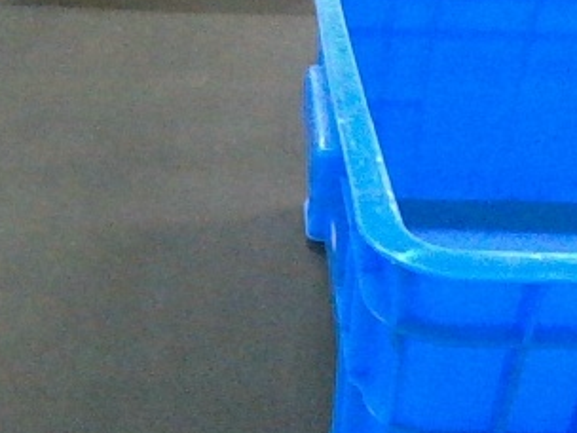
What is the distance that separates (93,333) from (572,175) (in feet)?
1.155

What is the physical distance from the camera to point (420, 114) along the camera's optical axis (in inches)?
20.95

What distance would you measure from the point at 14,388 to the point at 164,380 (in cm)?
8.0

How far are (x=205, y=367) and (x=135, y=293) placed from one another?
83mm

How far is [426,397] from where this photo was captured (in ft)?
0.848

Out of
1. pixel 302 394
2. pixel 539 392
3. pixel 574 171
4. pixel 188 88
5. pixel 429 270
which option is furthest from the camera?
pixel 188 88

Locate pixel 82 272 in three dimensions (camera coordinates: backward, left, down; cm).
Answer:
(-49.3, 13.5, 3.7)

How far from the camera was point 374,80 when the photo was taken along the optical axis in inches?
20.39

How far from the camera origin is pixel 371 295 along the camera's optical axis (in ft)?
0.824

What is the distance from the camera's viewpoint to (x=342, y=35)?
0.399 meters

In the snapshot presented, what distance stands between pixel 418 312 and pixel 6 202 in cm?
42.2

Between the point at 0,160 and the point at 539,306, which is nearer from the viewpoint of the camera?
the point at 539,306

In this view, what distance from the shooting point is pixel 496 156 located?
1.810 feet

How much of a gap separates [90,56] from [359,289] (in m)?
0.686

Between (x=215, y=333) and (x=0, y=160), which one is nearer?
(x=215, y=333)

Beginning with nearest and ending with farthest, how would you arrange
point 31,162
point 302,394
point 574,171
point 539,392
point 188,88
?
point 539,392
point 302,394
point 574,171
point 31,162
point 188,88

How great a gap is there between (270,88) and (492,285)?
0.598m

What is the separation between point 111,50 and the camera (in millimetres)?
886

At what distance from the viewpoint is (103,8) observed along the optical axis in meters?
1.016

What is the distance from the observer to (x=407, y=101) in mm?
527

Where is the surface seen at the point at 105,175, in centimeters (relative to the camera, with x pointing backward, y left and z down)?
(-61.3, 14.9, -3.3)

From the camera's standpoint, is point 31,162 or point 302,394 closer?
point 302,394

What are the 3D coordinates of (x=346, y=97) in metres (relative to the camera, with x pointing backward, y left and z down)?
(-0.330, -0.024, -0.051)
